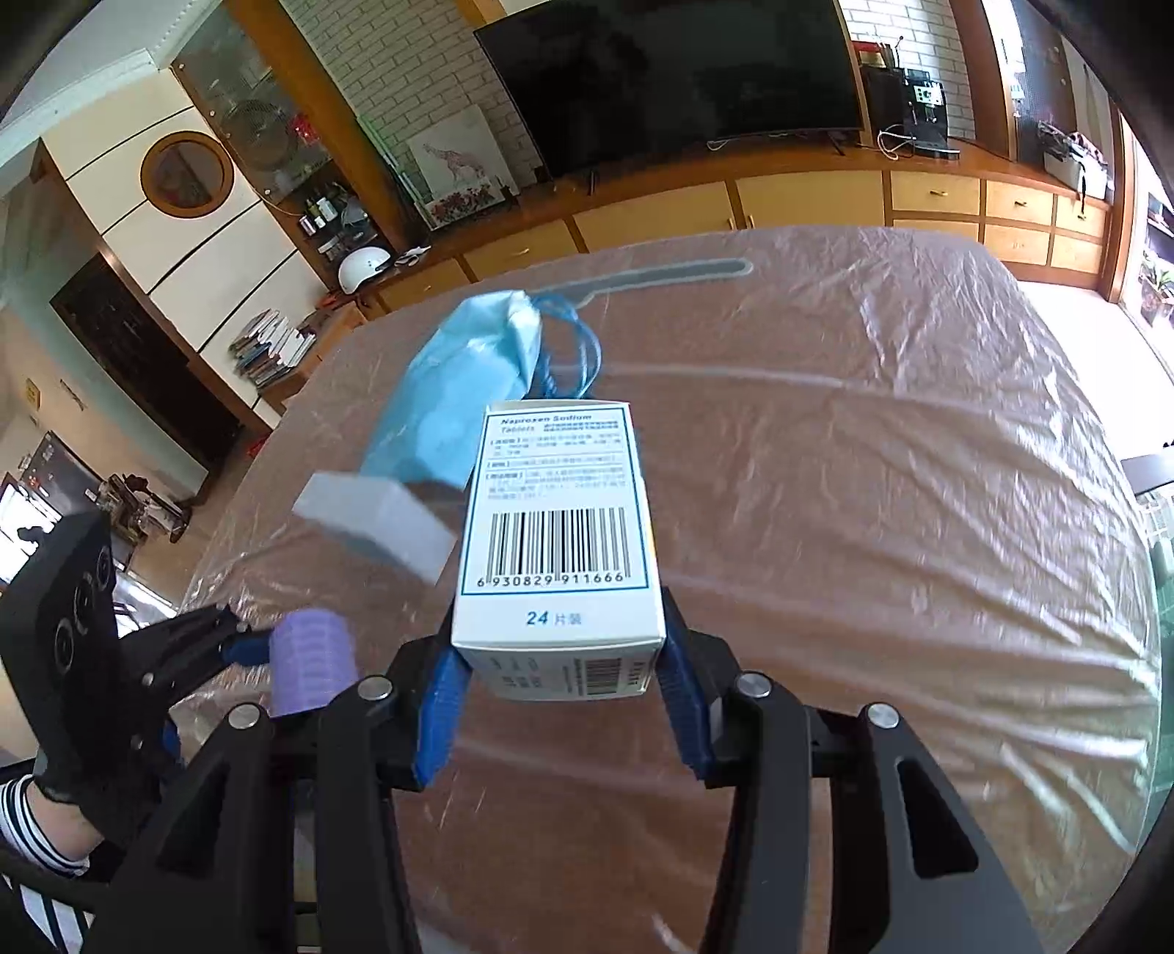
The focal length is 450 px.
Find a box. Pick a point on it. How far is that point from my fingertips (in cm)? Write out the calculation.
Where the fingertips would meet: pixel (570, 618), depth ≈ 12.9 cm
Box: pixel (560, 614), depth ≈ 9.7 cm
Forward = object depth − fingertip depth = 9.7 − 12.9 = -3.2 cm
Right of the fingertips ≈ -0.2 cm
Down from the fingertips ≈ -1.0 cm
Total distance = √(forward² + right² + down²) = √((-3.2)² + (-0.2)² + (-1.0)²) = 3.4 cm
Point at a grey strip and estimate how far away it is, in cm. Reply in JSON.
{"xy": [577, 293], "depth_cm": 32.4}
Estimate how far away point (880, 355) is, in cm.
18.6
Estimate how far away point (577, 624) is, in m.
0.095
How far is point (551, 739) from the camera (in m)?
0.150
